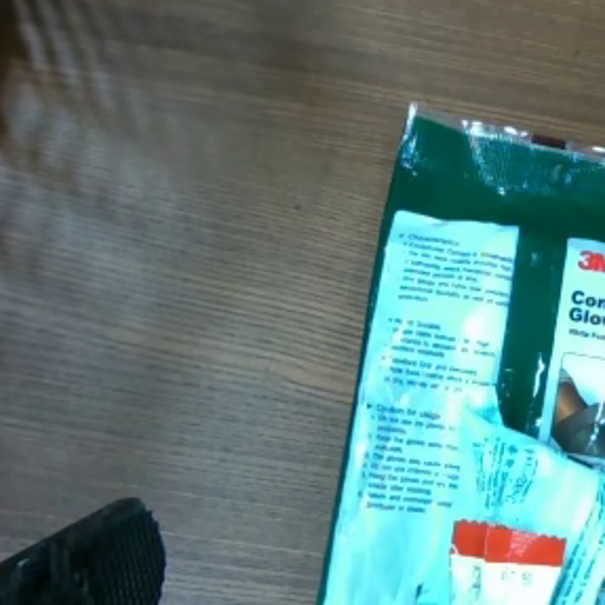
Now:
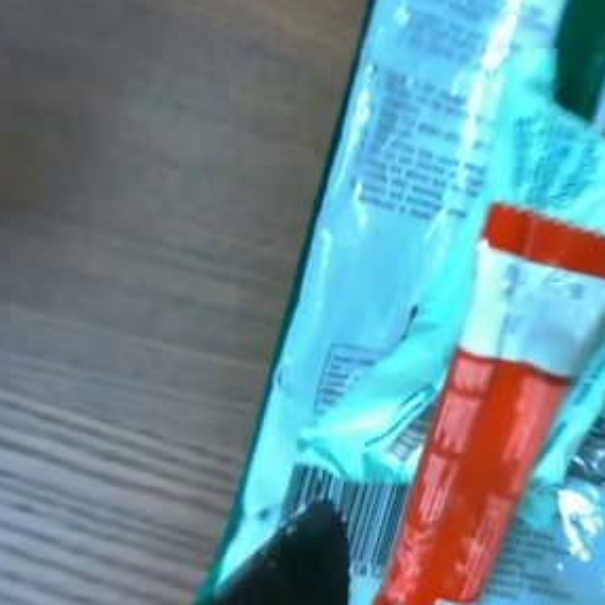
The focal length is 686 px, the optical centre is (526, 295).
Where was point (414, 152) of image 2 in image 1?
[405, 462]
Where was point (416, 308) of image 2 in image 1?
[420, 587]
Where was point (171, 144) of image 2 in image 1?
[221, 480]
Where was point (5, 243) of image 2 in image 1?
hidden
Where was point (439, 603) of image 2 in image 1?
out of view
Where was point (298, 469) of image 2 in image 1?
out of view
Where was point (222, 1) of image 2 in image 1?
[255, 368]
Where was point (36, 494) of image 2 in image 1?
out of view
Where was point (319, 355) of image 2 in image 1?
out of view
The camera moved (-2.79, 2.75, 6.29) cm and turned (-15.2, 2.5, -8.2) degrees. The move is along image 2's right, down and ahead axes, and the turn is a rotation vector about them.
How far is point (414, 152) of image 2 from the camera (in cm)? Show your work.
In image 1: (405, 462)
Lens distortion: small
With the camera's turn undone = (405, 462) rotated by (15.2, -2.5, 8.2) degrees = (368, 257)
Disparity in y = 257 - 152 = 105 px
Pixels from centre = 257 - 295 = -38 px
Depth = (focal length * move down - pixels from centre * move ahead) / disparity = (686 * 2.75 - (-38) * 6.29) / 105 = (1886.5 - (-239.02)) / 105 = 2125.52 / 105 = 20.2 cm
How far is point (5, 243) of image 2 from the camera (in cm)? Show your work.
In image 1: hidden, so can't triangulate
Estimated depth ≈ 19.3 cm
